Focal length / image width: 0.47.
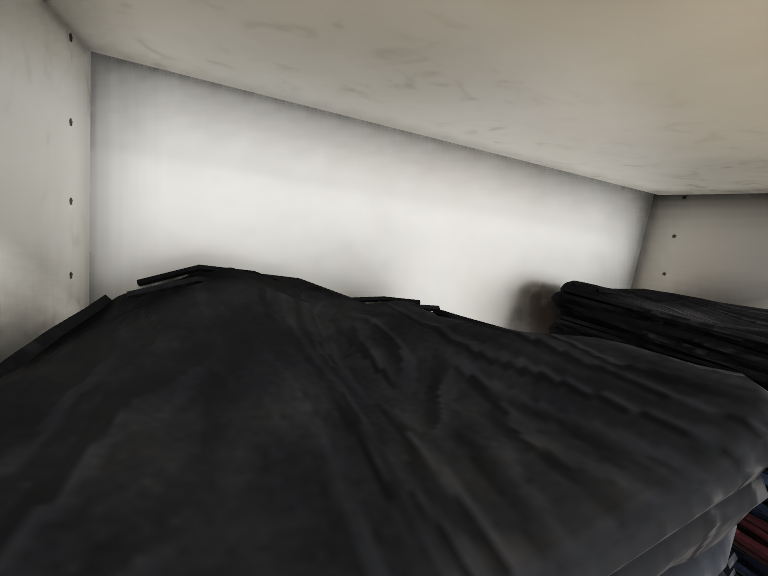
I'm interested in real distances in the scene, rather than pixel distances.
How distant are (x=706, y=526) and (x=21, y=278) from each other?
286 mm

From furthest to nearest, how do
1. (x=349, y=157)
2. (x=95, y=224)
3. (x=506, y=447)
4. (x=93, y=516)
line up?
(x=349, y=157) > (x=95, y=224) > (x=506, y=447) > (x=93, y=516)

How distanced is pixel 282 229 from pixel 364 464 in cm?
25.9

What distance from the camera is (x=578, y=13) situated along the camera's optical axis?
0.139 m

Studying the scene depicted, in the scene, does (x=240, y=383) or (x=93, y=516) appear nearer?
(x=93, y=516)

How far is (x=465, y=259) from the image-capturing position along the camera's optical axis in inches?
16.09

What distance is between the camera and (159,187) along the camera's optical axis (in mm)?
290

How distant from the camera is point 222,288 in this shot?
8.31 inches

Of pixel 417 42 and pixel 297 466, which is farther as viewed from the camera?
pixel 417 42

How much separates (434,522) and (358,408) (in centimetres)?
5.1

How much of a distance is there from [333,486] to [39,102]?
0.240m

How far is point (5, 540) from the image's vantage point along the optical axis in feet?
0.201

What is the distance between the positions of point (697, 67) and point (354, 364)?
0.202m

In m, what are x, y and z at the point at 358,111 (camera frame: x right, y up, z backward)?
(-0.021, 0.142, -0.303)

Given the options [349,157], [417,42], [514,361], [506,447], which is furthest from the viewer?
[349,157]

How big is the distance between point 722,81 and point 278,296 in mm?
246

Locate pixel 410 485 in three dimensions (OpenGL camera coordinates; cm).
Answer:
(0.7, -5.4, -10.3)

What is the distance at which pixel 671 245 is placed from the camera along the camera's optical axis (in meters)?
0.473

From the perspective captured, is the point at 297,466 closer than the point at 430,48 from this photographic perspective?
Yes

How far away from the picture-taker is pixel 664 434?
0.356 feet

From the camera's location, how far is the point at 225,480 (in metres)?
0.093

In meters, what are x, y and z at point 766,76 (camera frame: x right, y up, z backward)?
(0.168, 0.093, -0.165)

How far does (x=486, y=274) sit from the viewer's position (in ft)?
1.389
